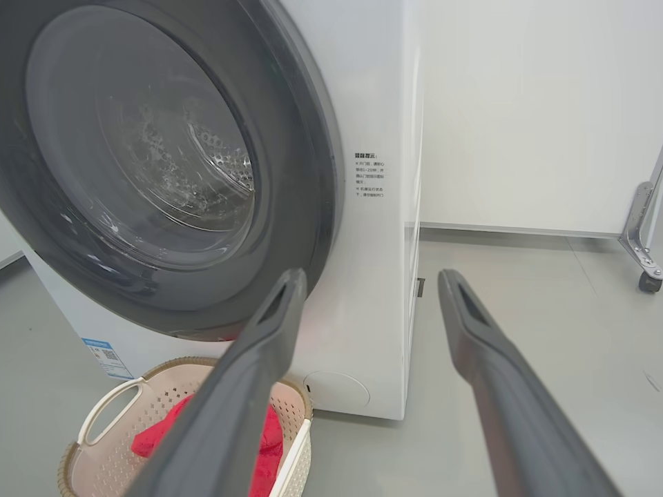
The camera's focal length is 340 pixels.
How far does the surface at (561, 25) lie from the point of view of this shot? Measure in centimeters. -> 71.5 cm from the camera.
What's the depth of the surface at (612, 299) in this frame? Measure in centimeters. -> Roughly 76.1 cm.
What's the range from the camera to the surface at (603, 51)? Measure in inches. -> Approximately 27.9 in.
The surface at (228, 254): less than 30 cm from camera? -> no
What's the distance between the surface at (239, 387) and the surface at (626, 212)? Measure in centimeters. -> Around 113.1 cm.
